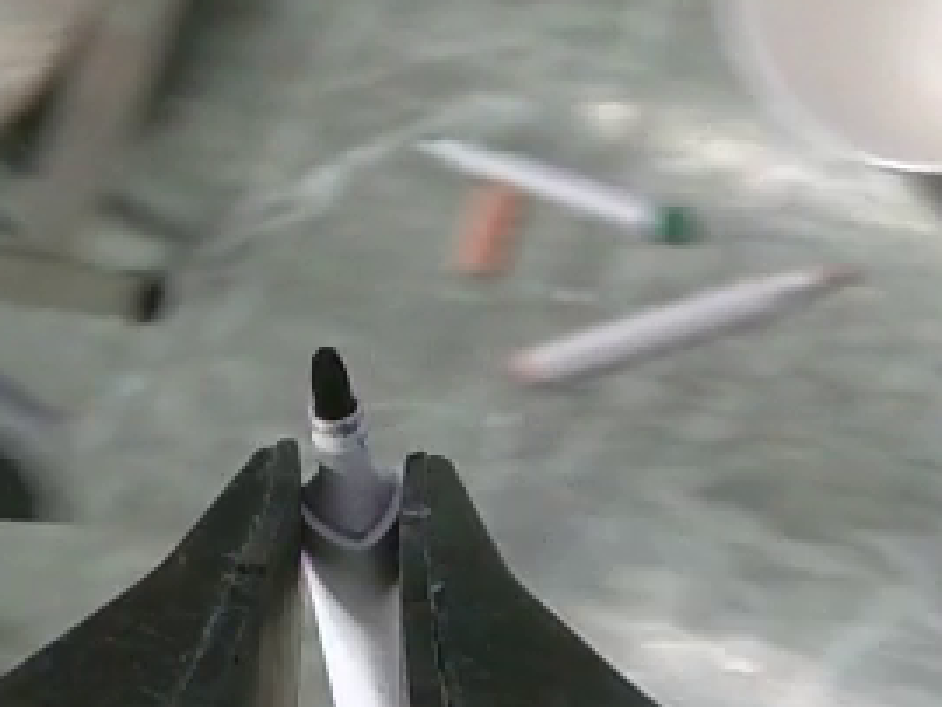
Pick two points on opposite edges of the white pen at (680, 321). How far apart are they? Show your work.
Physical size: about 11.5 cm
Edges: (513, 375), (844, 270)
Apparent size = sqrt((844 - 513)^2 + (375 - 270)^2) = 347 px
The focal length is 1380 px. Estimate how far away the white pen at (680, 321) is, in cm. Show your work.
Distance = focal length * physical size / apparent size = 1380 * 11.5 / 347 = 45.7 cm
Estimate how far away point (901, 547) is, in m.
0.39
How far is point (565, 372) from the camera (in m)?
0.46
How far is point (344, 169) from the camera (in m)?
0.53
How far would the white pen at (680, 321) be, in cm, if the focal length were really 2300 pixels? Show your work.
Distance = focal length * physical size / apparent size = 2300 * 11.5 / 347 = 76.2 cm
